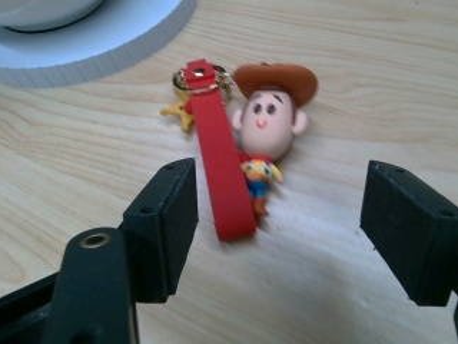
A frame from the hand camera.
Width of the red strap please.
1.5 centimeters
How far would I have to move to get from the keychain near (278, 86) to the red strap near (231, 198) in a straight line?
5.7 centimeters
